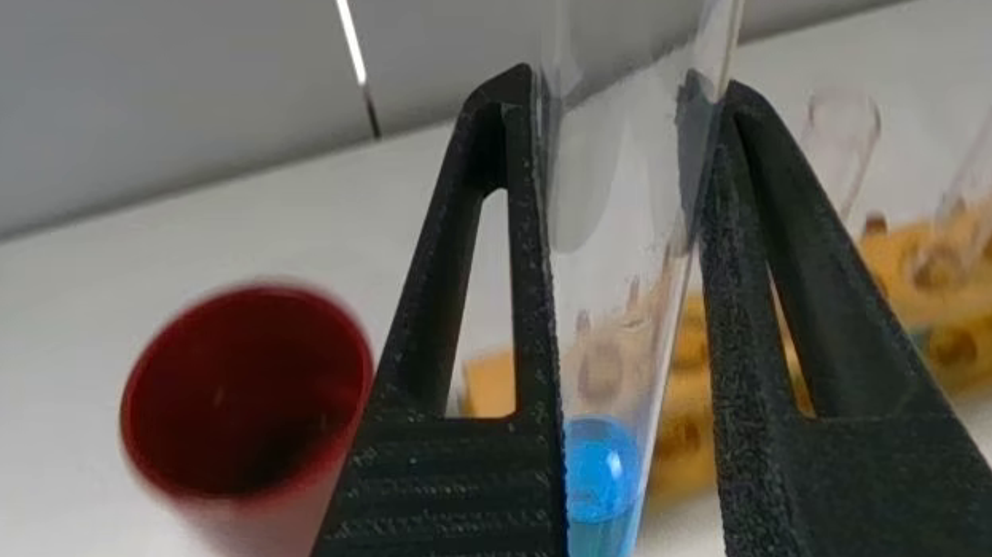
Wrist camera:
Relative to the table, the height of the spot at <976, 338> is 0.7 inches.
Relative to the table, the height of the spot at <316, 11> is 3.4 inches.
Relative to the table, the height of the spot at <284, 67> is 2.3 inches.
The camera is 15.4 inches above the table.
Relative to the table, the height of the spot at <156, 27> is 3.9 inches.
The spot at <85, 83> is 3.1 inches above the table.
